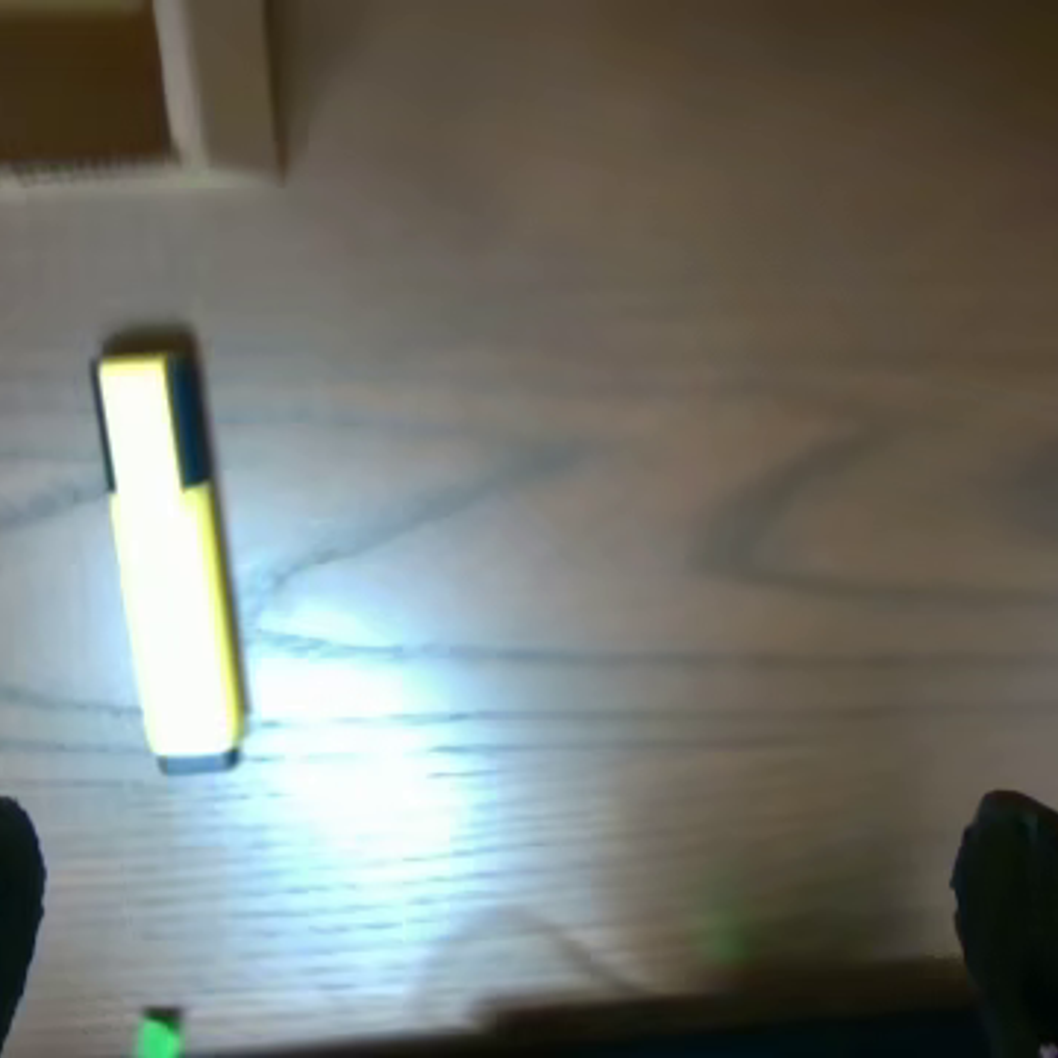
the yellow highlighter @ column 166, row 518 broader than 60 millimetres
No.
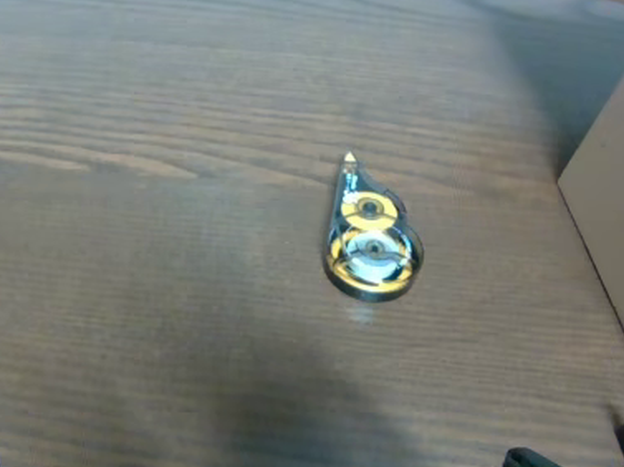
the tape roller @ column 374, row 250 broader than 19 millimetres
Yes.
